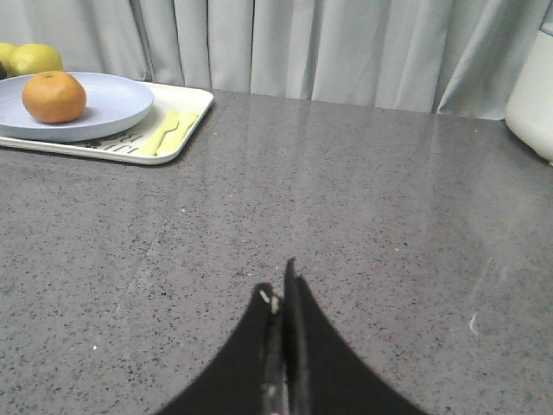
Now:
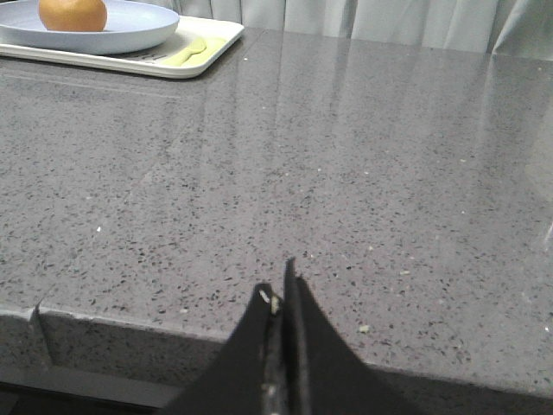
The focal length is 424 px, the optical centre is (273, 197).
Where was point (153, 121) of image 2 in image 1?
[134, 219]
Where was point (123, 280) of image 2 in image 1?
[117, 400]
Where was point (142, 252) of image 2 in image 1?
[130, 370]
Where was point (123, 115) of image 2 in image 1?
[106, 214]
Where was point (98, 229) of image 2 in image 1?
[94, 348]
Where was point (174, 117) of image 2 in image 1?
[152, 212]
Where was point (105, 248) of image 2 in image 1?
[101, 368]
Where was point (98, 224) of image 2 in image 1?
[93, 342]
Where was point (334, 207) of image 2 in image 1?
hidden
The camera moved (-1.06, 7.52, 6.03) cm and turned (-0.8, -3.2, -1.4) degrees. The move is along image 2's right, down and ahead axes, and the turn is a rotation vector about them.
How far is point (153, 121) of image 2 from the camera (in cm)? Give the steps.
Same point in image 1: (134, 219)
Lens distortion: small
With the camera's turn undone = (134, 219) rotated by (0.8, 3.2, 1.4) degrees = (159, 210)
Shift in y = 210 - 121 = 89 px
Pixels from centre = 210 - 197 = 13 px
Depth = (focal length × move down - pixels from centre × move ahead) / shift = (424 × 7.52 - 13 × 6.03) / 89 = (3188.48 - 78.39) / 89 = 3110.09 / 89 = 34.9 cm
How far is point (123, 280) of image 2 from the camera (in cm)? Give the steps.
Same point in image 1: (117, 400)
Lens distortion: small
With the camera's turn undone = (117, 400) rotated by (0.8, 3.2, 1.4) degrees = (140, 386)
Shift in y = 386 - 280 = 106 px
Pixels from centre = 386 - 197 = 189 px
Depth = (focal length × move down - pixels from centre × move ahead) / shift = (424 × 7.52 - 189 × 6.03) / 106 = (3188.48 - 1139.67) / 106 = 2048.81 / 106 = 19.3 cm
